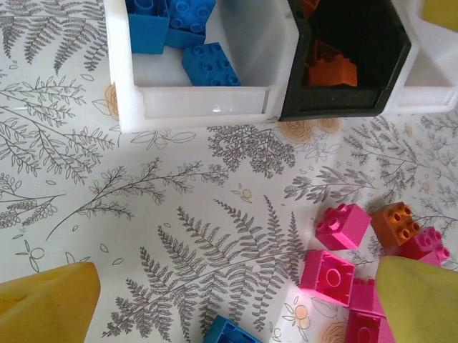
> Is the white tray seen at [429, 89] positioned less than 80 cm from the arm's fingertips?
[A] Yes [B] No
A
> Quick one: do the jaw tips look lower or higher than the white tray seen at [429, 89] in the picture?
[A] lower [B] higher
A
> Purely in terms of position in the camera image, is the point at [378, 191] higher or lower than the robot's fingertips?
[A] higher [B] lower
A
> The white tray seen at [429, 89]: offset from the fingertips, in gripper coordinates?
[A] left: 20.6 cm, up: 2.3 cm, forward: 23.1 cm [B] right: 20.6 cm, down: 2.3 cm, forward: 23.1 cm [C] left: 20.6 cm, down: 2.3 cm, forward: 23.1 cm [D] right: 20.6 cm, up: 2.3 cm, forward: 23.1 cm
D
